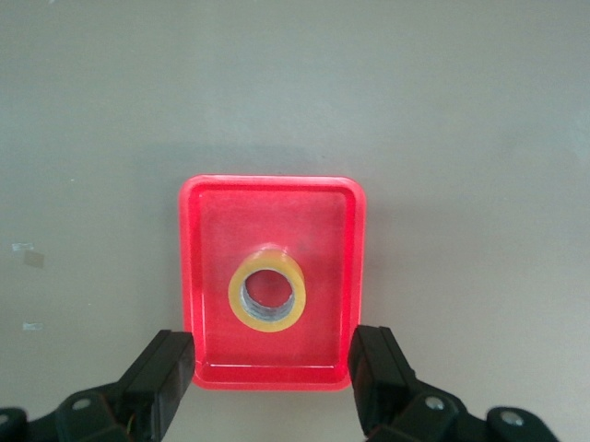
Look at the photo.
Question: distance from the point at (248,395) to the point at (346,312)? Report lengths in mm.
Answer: 217 mm

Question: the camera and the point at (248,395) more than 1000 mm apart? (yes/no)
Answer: no

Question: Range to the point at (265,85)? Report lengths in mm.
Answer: 506 mm

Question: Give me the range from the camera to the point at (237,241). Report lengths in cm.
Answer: 54.3 cm

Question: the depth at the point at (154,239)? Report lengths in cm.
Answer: 54.4 cm

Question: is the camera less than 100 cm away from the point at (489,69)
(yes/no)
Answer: yes

